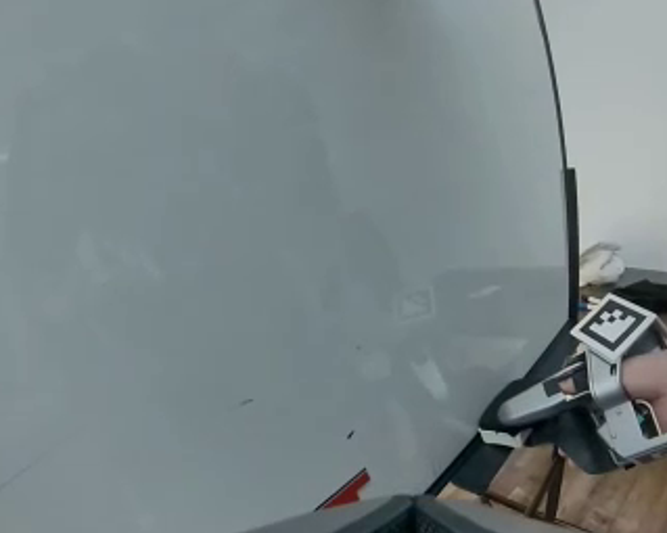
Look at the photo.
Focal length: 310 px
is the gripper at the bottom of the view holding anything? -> nothing that can be seen
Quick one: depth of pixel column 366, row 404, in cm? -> 21.6
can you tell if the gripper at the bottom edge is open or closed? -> not for sure, since too little of it is in view.
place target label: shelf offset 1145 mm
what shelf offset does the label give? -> 1145 mm
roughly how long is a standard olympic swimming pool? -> 50 metres
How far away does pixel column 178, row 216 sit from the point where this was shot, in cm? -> 15.4
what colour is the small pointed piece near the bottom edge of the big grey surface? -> red
